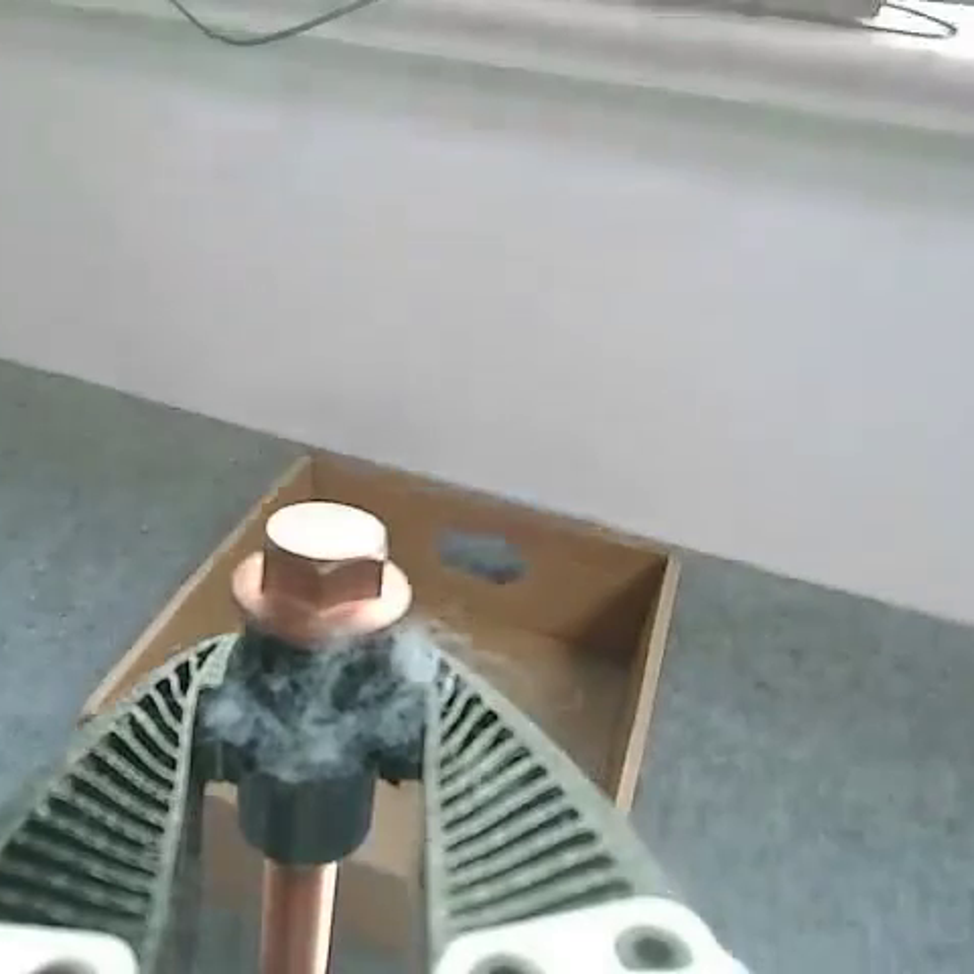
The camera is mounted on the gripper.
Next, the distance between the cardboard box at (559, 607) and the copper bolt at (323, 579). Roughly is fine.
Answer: around 14 inches
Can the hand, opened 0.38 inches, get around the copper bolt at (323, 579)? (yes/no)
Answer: no
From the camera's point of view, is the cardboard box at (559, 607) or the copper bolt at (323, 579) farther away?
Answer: the cardboard box
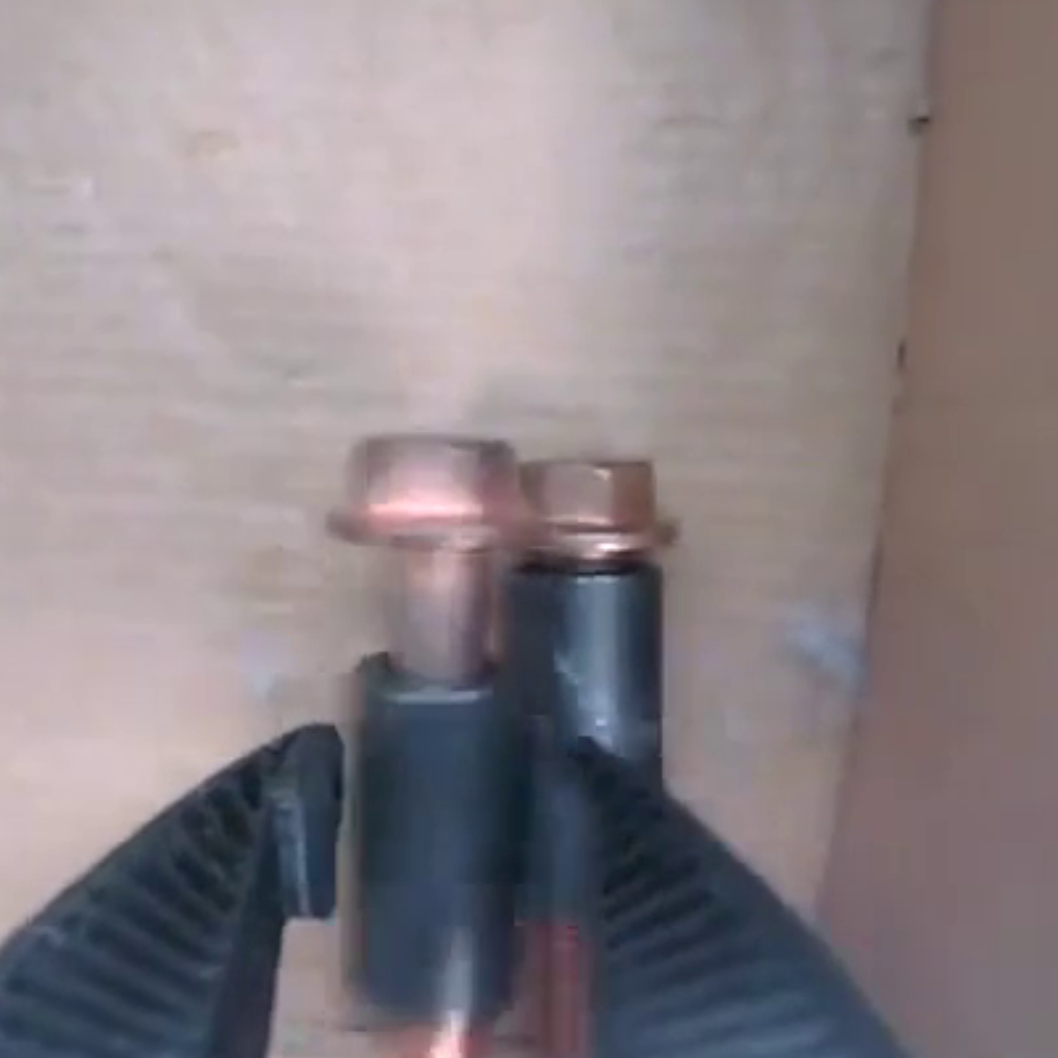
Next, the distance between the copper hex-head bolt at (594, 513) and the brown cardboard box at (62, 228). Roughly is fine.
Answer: around 3 inches
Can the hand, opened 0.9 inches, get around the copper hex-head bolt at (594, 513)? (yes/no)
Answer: yes
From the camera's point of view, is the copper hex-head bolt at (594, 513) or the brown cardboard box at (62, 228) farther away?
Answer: the brown cardboard box
